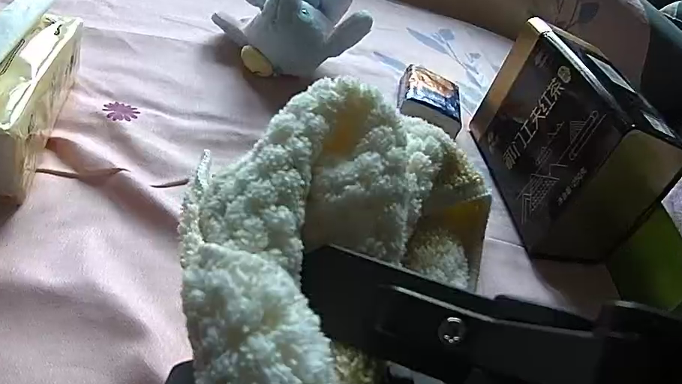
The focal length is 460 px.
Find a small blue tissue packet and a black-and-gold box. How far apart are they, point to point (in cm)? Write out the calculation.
Small blue tissue packet: at (429, 98), depth ≈ 35.4 cm
Black-and-gold box: at (575, 146), depth ≈ 26.2 cm
Gap in the image plane ≈ 9.1 cm
Depth gap = 35.4 - 26.2 = 9.2 cm
Distance = √(gap in the image plane² + depth gap²) = √(9.1² + 9.2²) = 12.9 cm
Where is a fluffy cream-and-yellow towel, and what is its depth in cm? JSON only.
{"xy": [283, 319], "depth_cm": 7.8}
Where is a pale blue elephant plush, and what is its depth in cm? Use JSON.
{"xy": [298, 19], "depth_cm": 31.6}
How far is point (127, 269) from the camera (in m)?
0.200
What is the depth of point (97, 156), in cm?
23.5
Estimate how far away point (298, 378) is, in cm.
7.4
